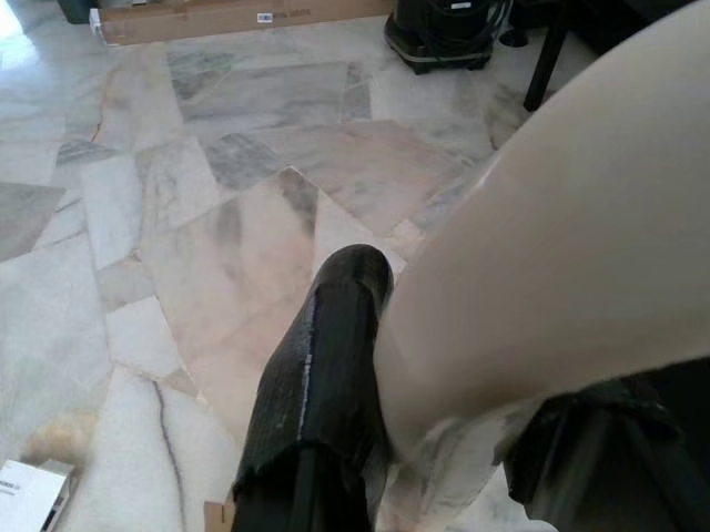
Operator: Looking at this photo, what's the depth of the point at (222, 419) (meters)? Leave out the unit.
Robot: 0.748
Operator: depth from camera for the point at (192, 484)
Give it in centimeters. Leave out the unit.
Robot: 69.0
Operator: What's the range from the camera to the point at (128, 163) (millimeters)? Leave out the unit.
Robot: 1101
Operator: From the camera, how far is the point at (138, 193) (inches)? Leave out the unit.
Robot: 41.0
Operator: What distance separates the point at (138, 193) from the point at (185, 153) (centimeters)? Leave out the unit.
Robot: 15.8
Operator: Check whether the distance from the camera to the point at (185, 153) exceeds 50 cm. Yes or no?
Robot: yes
